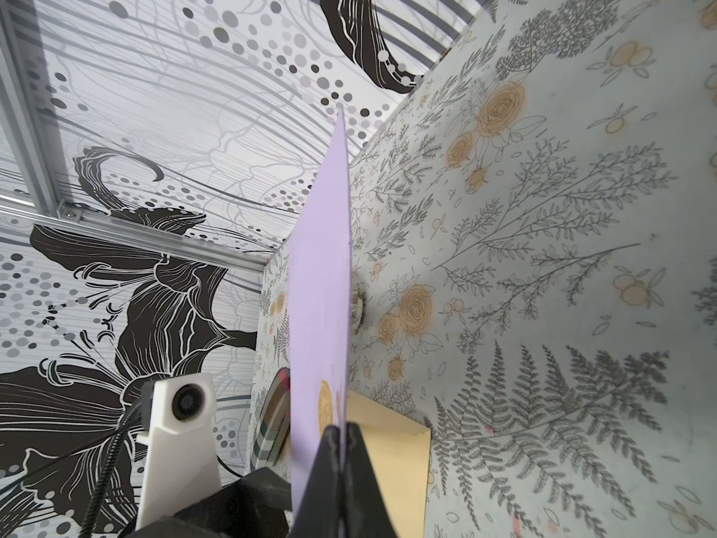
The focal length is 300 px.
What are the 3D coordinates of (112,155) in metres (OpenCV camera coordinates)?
(-0.400, -0.171, 0.464)

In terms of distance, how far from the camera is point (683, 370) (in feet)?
0.468

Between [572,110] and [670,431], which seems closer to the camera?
[670,431]

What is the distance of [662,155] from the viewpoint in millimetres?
165

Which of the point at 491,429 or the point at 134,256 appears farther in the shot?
the point at 134,256

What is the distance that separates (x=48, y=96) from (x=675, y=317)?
2.119ft

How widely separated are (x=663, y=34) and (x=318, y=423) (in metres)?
0.261

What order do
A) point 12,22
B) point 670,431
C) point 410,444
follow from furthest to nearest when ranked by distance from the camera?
point 12,22, point 410,444, point 670,431

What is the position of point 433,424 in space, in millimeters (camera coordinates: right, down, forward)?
(59, 115, 244)

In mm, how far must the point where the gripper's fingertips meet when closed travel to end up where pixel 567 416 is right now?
145

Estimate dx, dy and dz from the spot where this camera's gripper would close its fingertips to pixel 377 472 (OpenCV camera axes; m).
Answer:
(0.022, 0.123, 0.183)

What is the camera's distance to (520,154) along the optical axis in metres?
0.230

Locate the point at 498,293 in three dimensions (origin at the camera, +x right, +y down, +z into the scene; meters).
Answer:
(0.099, 0.016, 0.221)

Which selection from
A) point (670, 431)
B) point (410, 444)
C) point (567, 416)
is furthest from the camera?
point (410, 444)

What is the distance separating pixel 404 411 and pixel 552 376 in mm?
128

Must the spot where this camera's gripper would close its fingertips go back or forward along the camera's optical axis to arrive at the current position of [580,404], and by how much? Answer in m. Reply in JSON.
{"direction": "forward", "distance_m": 0.075}

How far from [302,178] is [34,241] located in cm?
52.0

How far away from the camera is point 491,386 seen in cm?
21.1

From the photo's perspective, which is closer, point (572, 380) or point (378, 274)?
point (572, 380)

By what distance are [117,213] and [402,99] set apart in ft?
1.929

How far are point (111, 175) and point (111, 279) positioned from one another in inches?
7.99

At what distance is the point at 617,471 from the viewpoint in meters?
0.153

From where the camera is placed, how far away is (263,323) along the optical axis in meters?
0.643

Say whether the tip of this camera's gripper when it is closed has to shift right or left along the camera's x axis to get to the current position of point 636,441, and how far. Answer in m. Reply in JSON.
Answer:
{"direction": "right", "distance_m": 0.135}

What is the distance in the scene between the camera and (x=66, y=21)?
0.308 metres

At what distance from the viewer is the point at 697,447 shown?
0.135 m

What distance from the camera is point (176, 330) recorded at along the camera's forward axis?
0.624 meters
